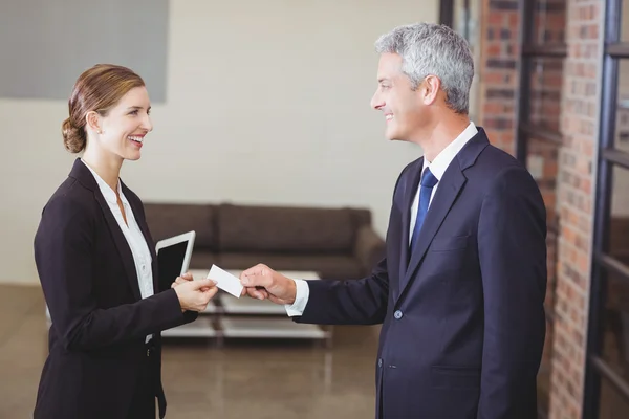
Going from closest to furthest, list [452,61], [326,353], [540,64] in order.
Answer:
1. [452,61]
2. [540,64]
3. [326,353]

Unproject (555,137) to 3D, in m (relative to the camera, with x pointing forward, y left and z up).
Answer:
(4.98, -1.20, 0.36)

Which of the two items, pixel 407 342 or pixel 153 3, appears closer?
pixel 407 342

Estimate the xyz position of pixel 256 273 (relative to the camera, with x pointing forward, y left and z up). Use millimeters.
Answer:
(3047, 178, -197)

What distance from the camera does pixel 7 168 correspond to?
8.59 metres

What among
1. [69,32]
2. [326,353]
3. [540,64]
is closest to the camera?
[540,64]

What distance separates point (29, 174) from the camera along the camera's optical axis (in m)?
8.59

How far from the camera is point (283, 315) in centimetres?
730

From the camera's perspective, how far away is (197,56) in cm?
859

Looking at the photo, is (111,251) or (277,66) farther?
(277,66)

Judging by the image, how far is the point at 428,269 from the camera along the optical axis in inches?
100

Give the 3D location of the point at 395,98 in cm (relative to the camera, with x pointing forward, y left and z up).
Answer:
(266, -22, 30)

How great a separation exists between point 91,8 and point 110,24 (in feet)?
0.66

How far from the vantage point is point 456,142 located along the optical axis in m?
2.66

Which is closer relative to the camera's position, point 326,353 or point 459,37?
point 459,37

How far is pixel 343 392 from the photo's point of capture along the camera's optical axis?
6188mm

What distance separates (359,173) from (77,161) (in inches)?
237

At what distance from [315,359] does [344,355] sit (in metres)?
0.23

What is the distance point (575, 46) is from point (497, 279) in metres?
2.42

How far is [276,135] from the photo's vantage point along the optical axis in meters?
8.70

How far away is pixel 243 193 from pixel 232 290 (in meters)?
5.85

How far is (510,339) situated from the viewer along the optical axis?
2.43 metres

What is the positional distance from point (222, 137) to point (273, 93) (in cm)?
58
